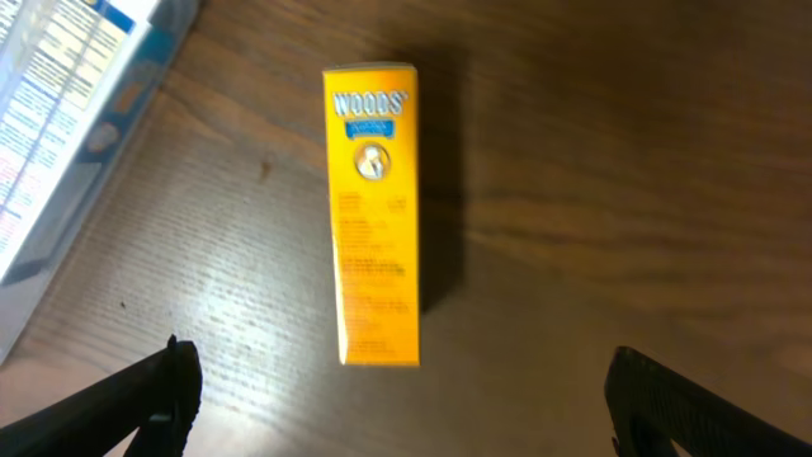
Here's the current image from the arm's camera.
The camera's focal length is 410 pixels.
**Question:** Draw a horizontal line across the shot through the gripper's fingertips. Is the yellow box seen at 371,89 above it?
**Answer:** Yes.

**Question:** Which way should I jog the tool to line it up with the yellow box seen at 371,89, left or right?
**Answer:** Left.

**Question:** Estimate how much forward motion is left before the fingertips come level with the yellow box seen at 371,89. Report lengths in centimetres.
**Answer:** 11.8 cm.

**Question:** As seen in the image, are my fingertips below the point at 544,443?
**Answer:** No.

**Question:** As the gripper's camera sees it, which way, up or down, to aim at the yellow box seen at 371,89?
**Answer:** Up.

